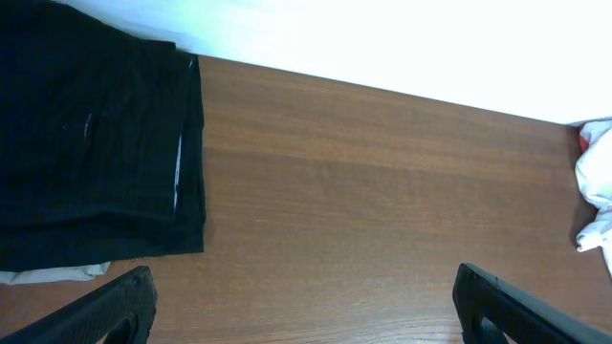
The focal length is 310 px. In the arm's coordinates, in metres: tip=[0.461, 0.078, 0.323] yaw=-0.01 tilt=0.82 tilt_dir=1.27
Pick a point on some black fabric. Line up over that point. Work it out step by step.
Black fabric: at (100, 94)
Going straight down, the gripper lands at: (229, 275)
Error right in the picture ≈ -0.174 m
Error up in the picture ≈ 0.206 m
Picture right, in the arm's axes = (cos(yaw), sin(yaw)) = (cos(-0.01), sin(-0.01)) = (1.000, -0.010)
Picture up, in the arm's axes = (-sin(yaw), cos(yaw)) = (0.010, 1.000)
Move = error right × picture right + error up × picture up = -0.174 × (1.000, -0.010) + 0.206 × (0.010, 1.000) = (-0.172, 0.208) m
Target = tip + move = (0.461, 0.078) + (-0.172, 0.208) = (0.289, 0.286) m
Distance to move = √((-0.172)² + 0.208²) = 0.270 m
Lined up already (within 0.02 m)? 0.270 ≥ 0.02, so no
